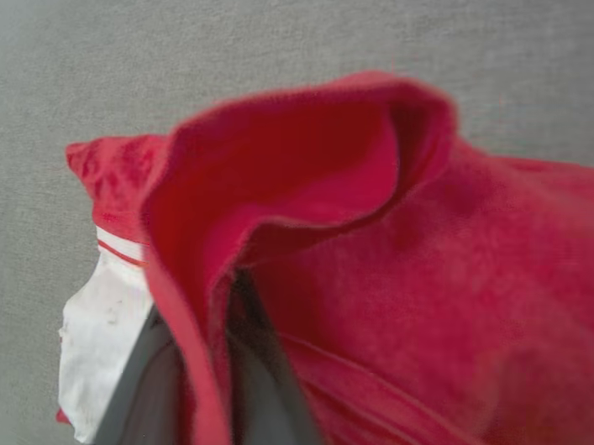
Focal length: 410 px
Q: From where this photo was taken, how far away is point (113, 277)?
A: 0.205 meters
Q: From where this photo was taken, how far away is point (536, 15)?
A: 0.189 meters
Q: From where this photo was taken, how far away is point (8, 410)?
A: 0.235 meters
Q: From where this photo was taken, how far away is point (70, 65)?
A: 0.304 meters
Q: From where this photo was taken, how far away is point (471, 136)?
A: 0.181 meters
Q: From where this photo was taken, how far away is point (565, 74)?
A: 0.177 meters
